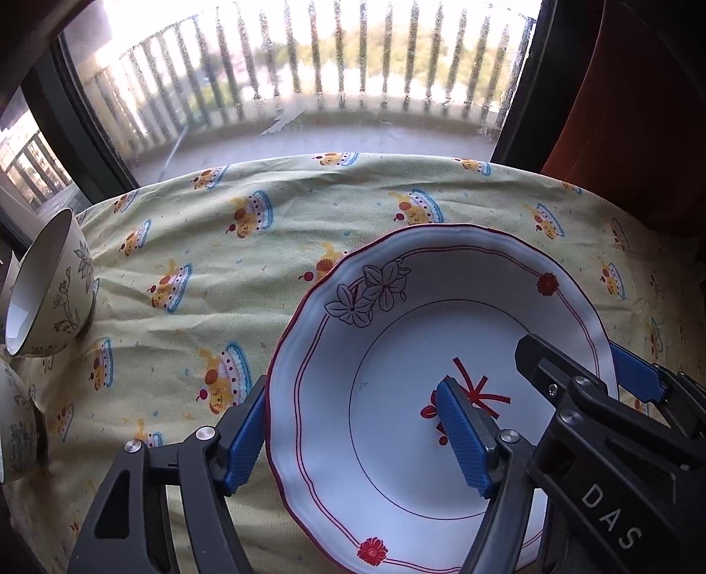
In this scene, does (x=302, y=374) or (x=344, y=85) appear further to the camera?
(x=344, y=85)

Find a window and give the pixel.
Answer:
(309, 66)

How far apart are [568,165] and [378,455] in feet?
1.173

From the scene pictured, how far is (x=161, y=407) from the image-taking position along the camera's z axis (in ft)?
0.407

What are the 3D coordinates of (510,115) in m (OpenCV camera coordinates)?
(0.237, -0.295, 0.287)

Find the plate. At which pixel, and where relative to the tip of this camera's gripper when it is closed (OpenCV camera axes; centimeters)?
[397,353], offset (2.1, -1.3, -0.1)

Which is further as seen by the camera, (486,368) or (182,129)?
(182,129)

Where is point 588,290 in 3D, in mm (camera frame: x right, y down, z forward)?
(181, -14, 153)

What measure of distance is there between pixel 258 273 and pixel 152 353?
0.090 m

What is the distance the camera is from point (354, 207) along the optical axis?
17.8cm

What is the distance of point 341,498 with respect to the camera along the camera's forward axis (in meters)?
0.092

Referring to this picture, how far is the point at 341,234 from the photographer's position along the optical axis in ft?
0.551

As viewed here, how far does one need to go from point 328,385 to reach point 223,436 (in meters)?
0.051

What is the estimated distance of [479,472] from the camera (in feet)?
0.227

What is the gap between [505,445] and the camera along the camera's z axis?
0.071m

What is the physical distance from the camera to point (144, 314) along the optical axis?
0.487 feet

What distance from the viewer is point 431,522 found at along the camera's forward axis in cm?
9.6

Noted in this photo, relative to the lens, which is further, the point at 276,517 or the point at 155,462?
the point at 276,517

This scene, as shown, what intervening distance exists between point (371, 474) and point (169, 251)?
7.91 inches
